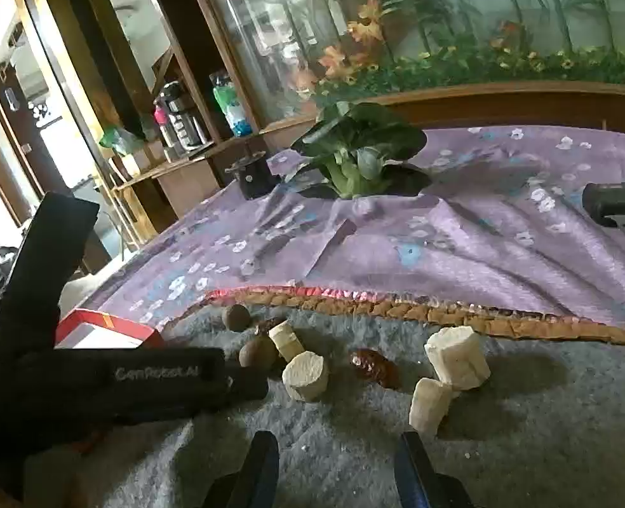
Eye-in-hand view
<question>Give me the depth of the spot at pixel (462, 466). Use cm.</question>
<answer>Around 14.8 centimeters.</answer>
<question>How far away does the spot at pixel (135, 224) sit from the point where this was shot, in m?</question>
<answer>Looks like 2.257 meters.</answer>
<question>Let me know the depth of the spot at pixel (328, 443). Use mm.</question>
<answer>Its depth is about 186 millimeters.</answer>
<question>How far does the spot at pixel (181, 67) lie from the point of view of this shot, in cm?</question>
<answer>The camera is 159.7 centimeters from the spot at pixel (181, 67).</answer>
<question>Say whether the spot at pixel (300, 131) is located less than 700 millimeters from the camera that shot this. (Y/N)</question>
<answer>N</answer>
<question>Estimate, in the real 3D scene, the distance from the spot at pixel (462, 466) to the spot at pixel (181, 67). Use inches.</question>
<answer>It's about 73.7 inches.</answer>
